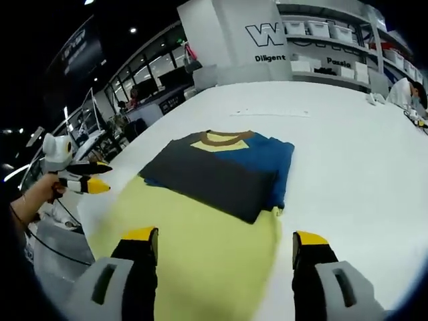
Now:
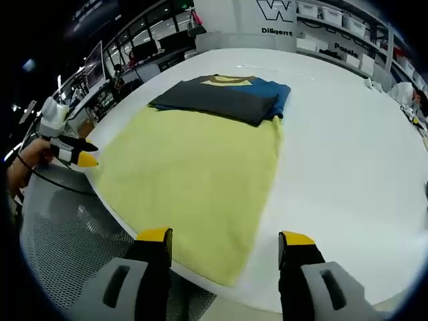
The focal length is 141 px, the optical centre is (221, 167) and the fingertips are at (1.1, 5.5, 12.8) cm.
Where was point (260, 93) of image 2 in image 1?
[257, 164]
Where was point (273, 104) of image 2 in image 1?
[272, 186]
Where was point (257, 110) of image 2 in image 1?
[253, 199]
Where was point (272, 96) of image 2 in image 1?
[272, 171]
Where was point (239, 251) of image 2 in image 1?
out of view
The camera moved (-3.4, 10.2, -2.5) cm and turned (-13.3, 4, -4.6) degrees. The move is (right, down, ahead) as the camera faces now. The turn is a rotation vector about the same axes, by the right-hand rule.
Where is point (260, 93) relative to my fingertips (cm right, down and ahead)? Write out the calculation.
Same point in image 1: (257, 164)
Lens distortion: too large to triangulate
Estimated depth: about 26.8 cm
Right of the camera: about 8.5 cm
Down from the camera: about -16.0 cm
From the fingertips = (right, down, depth) - fingertips = (8.5, -16.0, 26.8) - (1.1, 5.5, 12.8) = (7.4, -21.5, 14.0) cm
Between the fingers? no
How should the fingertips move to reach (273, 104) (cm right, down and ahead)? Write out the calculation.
Same point in image 1: (272, 186)
Lens distortion: too large to triangulate
Estimated depth: about 23.1 cm
Right of the camera: about 9.6 cm
Down from the camera: about -11.6 cm
From the fingertips = (right, down, depth) - fingertips = (9.6, -11.6, 23.1) - (1.1, 5.5, 12.8) = (8.5, -17.1, 10.3) cm
Between the fingers? no
